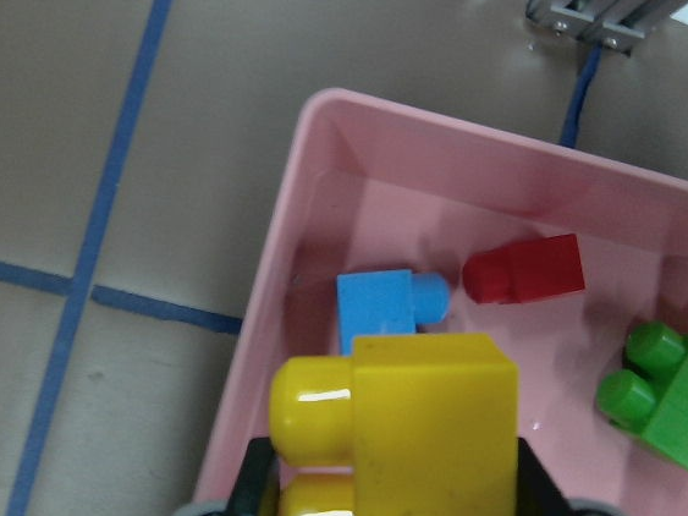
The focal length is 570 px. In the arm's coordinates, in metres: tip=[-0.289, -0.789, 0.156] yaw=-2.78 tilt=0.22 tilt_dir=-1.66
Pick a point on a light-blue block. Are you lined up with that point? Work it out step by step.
Light-blue block: at (384, 302)
Going straight down, the gripper lands at: (394, 460)
Error right in the picture ≈ 0.016 m
Error up in the picture ≈ 0.045 m
Picture right, in the arm's axes = (cos(yaw), sin(yaw)) = (cos(-2.78), sin(-2.78)) = (-0.935, -0.354)
Picture up, in the arm's axes = (-sin(yaw), cos(yaw)) = (0.354, -0.935)
Move = error right · picture right + error up · picture up = 0.016 · (-0.935, -0.354) + 0.045 · (0.354, -0.935) = (0.001, -0.048) m
Goal = tip + move = (-0.289, -0.789) + (0.001, -0.048) = (-0.288, -0.837) m
Length of the move = √(0.001² + (-0.048)²) = 0.048 m
Lined up (within 0.02 m)? 0.048 ≥ 0.02, so no
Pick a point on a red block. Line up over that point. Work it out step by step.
Red block: at (533, 269)
Going straight down, the gripper lands at: (394, 460)
Error right in the picture ≈ 0.096 m
Error up in the picture ≈ 0.061 m
Picture right, in the arm's axes = (cos(yaw), sin(yaw)) = (cos(-2.78), sin(-2.78)) = (-0.935, -0.354)
Picture up, in the arm's axes = (-sin(yaw), cos(yaw)) = (0.354, -0.935)
Move = error right · picture right + error up · picture up = 0.096 · (-0.935, -0.354) + 0.061 · (0.354, -0.935) = (-0.068, -0.091) m
Goal = tip + move = (-0.289, -0.789) + (-0.068, -0.091) = (-0.357, -0.880) m
Length of the move = √((-0.068)² + (-0.091)²) = 0.114 m
Already lined up (within 0.02 m)? 0.114 ≥ 0.02, so no
